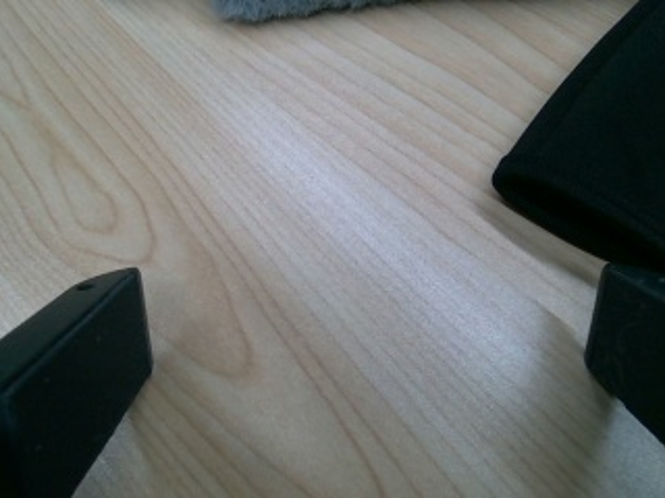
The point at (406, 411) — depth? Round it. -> 9 cm
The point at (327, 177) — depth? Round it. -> 12 cm
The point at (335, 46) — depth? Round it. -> 14 cm
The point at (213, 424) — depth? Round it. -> 9 cm
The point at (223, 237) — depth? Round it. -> 11 cm
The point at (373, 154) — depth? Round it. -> 12 cm
